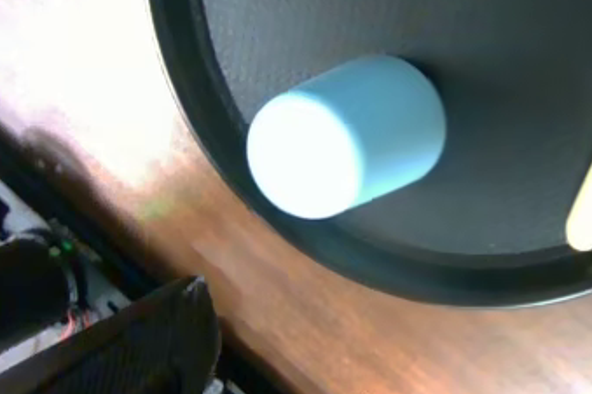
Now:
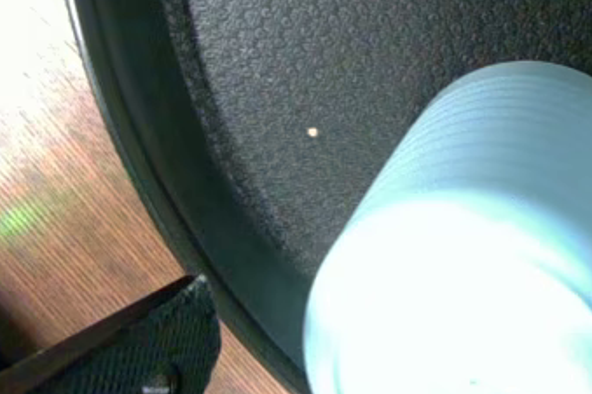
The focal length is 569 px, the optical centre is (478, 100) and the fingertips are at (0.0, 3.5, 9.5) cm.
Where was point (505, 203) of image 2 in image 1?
[314, 98]
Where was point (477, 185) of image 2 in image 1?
[307, 94]
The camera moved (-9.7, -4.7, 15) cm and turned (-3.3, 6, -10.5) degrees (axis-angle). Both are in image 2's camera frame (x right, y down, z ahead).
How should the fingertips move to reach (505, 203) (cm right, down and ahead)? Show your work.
In image 1: (314, 98)
Lens distortion: small
Corrected for the turn = (314, 98) rotated by (3.3, -6, 10.5) degrees = (253, 28)
Disparity in x = 253 - 505 = -252 px
Pixels from centre = 253 - 478 = -225 px
Depth = (focal length * move right - pixels from centre * move ahead) / disparity = (569 * (-9.7) - (-225) * 15) / (-252) = (-5519.3 - (-3375)) / (-252) = -2144.3 / (-252) = 8.5 cm
Right of the camera = (x - centre x) * depth / focal length = (505 - 478) * 8.5 / 569 = 0.4 cm
Down from the camera = (y - centre y) * depth / focal length = (203 - 100) * 8.5 / 569 = 1.5 cm
Offset = (right, down, depth) - fingertips = (0.4, 1.5, 8.5) - (0.0, 3.5, 9.5) = (0.4, -2.0, -1.0) cm
Between the fingers? no
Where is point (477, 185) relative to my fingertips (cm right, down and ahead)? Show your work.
In image 1: (307, 94)
Lens distortion: small
Corrected for the turn = (307, 94) rotated by (3.3, -6, 10.5) degrees = (246, 22)
Disparity in x = 246 - 477 = -231 px
Pixels from centre = 246 - 478 = -232 px
Depth = (focal length * move right - pixels from centre * move ahead) / disparity = (569 * (-9.7) - (-232) * 15) / (-231) = (-5519.3 - (-3480)) / (-231) = -2039.3 / (-231) = 8.8 cm
Right of the camera = (x - centre x) * depth / focal length = (477 - 478) * 8.8 / 569 = 0.0 cm
Down from the camera = (y - centre y) * depth / focal length = (185 - 100) * 8.8 / 569 = 1.3 cm
Offset = (right, down, depth) - fingertips = (0.0, 1.3, 8.8) - (0.0, 3.5, 9.5) = (0.0, -2.2, -0.7) cm
Between the fingers? no
